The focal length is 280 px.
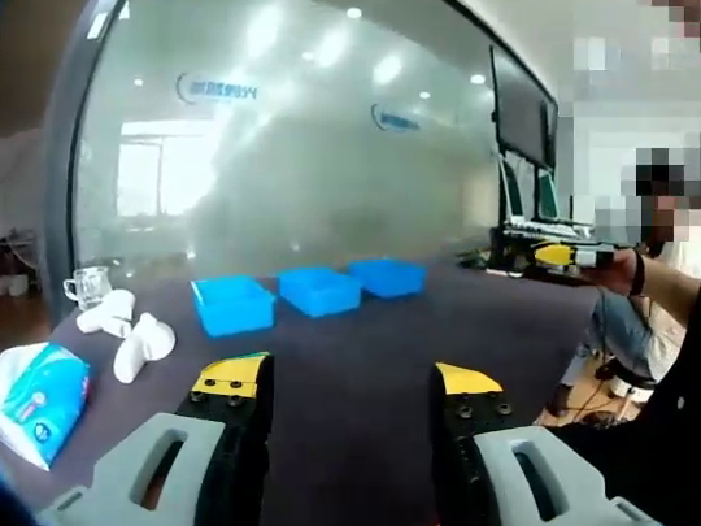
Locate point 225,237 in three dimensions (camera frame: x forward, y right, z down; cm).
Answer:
(67.4, -33.1, -6.5)

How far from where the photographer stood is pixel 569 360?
0.270 m

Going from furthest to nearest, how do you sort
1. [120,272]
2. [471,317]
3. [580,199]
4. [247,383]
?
[580,199] → [120,272] → [471,317] → [247,383]

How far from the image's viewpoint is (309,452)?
0.182 metres

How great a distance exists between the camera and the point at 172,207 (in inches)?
22.75

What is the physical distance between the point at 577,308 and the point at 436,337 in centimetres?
35.4

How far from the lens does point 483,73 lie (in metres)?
1.199

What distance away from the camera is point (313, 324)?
0.447m

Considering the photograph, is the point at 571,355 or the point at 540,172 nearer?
the point at 571,355

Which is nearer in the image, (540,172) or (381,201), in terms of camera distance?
(381,201)

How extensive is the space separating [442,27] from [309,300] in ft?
4.786

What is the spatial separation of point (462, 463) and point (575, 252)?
0.380 meters

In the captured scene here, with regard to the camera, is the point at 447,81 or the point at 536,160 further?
the point at 447,81

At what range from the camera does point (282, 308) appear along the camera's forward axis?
51.0cm

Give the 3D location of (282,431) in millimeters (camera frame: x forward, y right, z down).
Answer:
(203, -60, 148)

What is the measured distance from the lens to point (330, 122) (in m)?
0.774

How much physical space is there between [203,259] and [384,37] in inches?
40.51

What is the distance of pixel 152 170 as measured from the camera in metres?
0.529

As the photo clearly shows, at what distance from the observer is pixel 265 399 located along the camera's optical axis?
0.305 feet

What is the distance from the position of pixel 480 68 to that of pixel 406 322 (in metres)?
1.575

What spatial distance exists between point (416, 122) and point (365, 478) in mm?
1105

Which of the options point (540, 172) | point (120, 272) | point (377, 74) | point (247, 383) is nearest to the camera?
point (247, 383)

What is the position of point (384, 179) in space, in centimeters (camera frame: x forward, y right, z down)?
(92.8, 12.0, -28.9)
